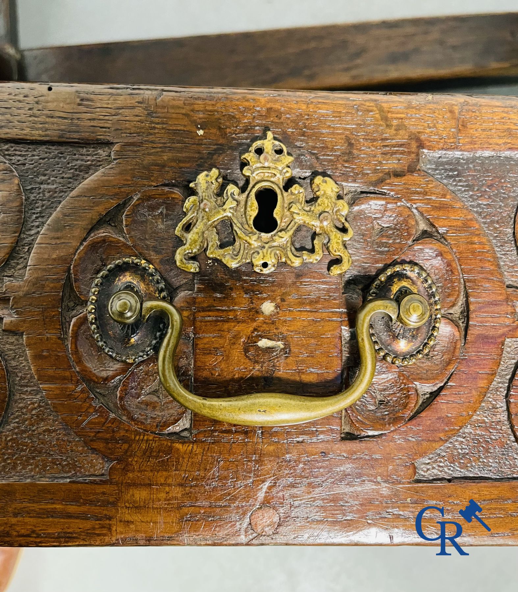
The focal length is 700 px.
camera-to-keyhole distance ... 28 cm
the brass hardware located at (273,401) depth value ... 26 cm
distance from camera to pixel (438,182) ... 28 cm
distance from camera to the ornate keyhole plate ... 28 cm
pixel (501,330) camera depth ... 29 cm
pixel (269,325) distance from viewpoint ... 28 cm
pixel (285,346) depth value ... 28 cm
